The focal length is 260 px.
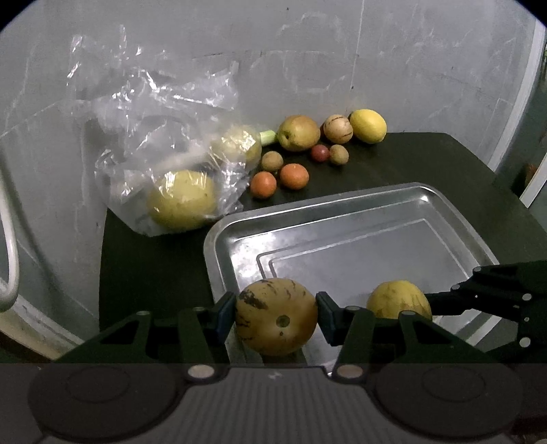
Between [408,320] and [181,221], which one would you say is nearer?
[408,320]

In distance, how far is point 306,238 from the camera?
254 millimetres

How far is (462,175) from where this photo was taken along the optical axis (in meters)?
0.370

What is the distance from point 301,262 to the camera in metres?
0.237

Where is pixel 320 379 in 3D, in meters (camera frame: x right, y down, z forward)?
(0.011, 0.036, 0.055)

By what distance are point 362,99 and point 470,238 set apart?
0.277 m

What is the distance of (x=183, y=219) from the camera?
227 millimetres

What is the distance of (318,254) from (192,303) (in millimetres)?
125

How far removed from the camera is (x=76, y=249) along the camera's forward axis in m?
0.351

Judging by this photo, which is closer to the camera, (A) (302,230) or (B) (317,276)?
(B) (317,276)

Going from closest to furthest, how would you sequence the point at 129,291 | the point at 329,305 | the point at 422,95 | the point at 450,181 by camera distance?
the point at 329,305
the point at 129,291
the point at 450,181
the point at 422,95

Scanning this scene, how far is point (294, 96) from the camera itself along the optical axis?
0.331 m

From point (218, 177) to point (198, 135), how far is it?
0.048 m

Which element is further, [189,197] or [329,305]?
[189,197]

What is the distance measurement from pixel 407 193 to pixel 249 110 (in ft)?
0.789

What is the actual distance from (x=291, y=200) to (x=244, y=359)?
18.3 cm

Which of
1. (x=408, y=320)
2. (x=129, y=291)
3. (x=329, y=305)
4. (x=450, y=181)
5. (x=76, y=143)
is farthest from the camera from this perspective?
(x=450, y=181)

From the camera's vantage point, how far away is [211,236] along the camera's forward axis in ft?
0.762

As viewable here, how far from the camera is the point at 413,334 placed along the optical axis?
7.5cm

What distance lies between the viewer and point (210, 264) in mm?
214

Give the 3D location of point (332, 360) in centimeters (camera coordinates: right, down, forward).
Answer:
(4.2, 10.0, 17.9)

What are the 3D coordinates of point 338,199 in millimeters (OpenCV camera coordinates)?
(66, -36, 272)

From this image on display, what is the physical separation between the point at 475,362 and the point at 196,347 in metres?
0.086
